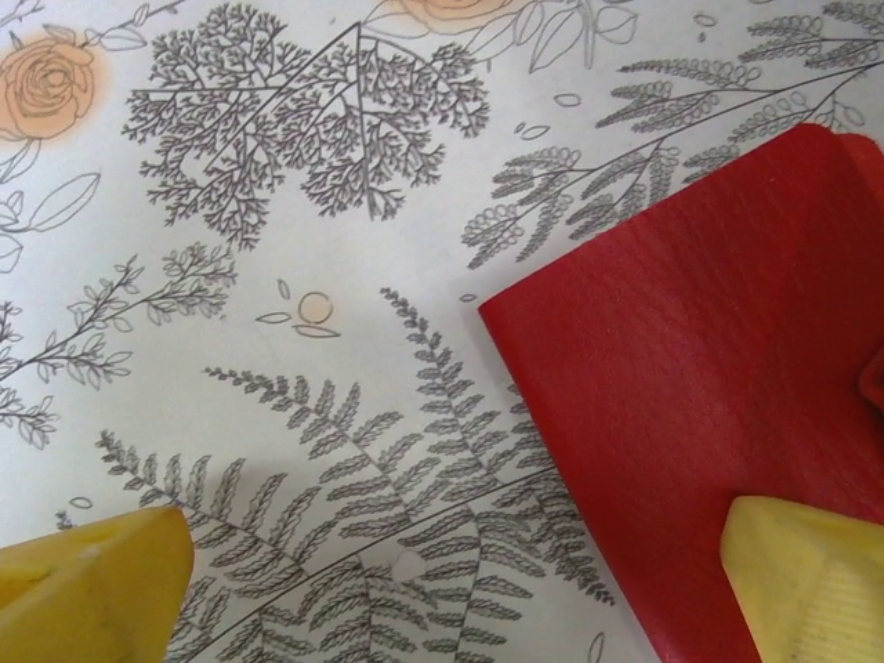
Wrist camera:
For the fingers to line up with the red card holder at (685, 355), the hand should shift 0.041 m to the right.
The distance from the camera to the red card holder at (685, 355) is 0.097 m.
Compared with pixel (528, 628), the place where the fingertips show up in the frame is higher.
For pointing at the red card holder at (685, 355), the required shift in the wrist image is up.
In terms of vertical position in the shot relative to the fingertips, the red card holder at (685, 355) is further up.
